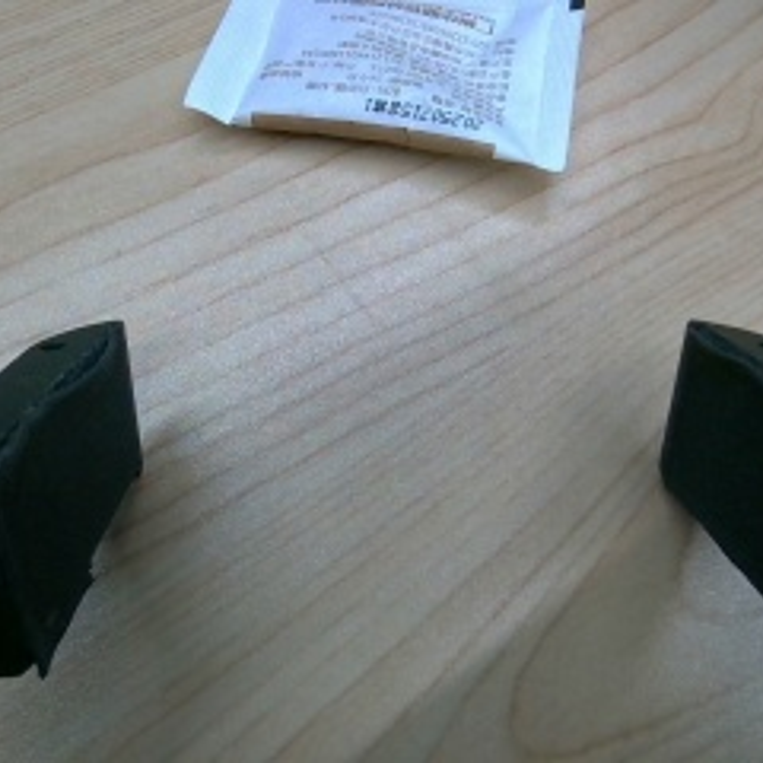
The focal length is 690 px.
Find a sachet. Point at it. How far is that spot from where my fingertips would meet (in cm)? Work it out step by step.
Where the fingertips would meet: pixel (386, 352), depth ≈ 10.8 cm
Sachet: pixel (398, 74), depth ≈ 12.7 cm
Ahead = object depth - fingertip depth = 12.7 - 10.8 = 1.9 cm
Right of the fingertips ≈ 0.3 cm
Down from the fingertips ≈ -5.2 cm
Straight-line distance = √(ahead² + right² + down²) = √(1.9² + 0.3² + (-5.2)²) = 5.5 cm
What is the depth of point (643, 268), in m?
0.118
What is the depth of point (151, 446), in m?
0.104
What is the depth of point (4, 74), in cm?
13.5
